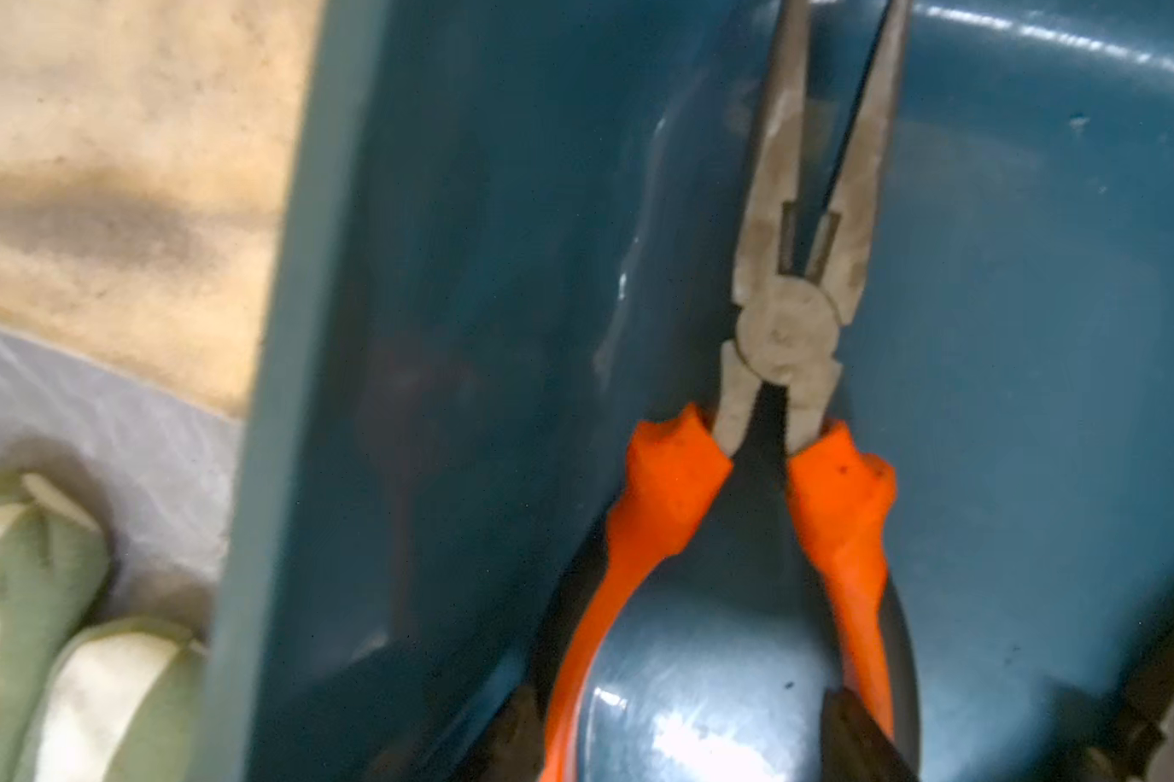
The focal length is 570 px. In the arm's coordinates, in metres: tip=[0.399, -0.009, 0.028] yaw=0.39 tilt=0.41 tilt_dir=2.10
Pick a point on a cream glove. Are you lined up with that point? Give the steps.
Cream glove: at (71, 123)
Where the gripper would land: (678, 662)
Error right in the picture ≈ -0.118 m
Error up in the picture ≈ 0.098 m
Picture right, in the arm's axes = (cos(yaw), sin(yaw)) = (cos(0.39), sin(0.39)) = (0.925, 0.380)
Picture up, in the arm's axes = (-sin(yaw), cos(yaw)) = (-0.380, 0.925)
Move = error right × picture right + error up × picture up = -0.118 × (0.925, 0.380) + 0.098 × (-0.380, 0.925) = (-0.146, 0.046) m
Goal = tip + move = (0.399, -0.009) + (-0.146, 0.046) = (0.253, 0.037) m
Distance to move = √((-0.146)² + 0.046²) = 0.153 m
Lined up (within 0.02 m)? 0.153 ≥ 0.02, so no
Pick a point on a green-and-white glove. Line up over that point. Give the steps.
Green-and-white glove: at (8, 654)
Where the gripper would land: (678, 662)
Error right in the picture ≈ -0.134 m
Error up in the picture ≈ 0.001 m
Picture right, in the arm's axes = (cos(yaw), sin(yaw)) = (cos(0.39), sin(0.39)) = (0.925, 0.380)
Picture up, in the arm's axes = (-sin(yaw), cos(yaw)) = (-0.380, 0.925)
Move = error right × picture right + error up × picture up = -0.134 × (0.925, 0.380) + 0.001 × (-0.380, 0.925) = (-0.124, -0.050) m
Goal = tip + move = (0.399, -0.009) + (-0.124, -0.050) = (0.275, -0.059) m
Distance to move = √((-0.124)² + (-0.050)²) = 0.134 m
Already lined up (within 0.02 m)? 0.134 ≥ 0.02, so no
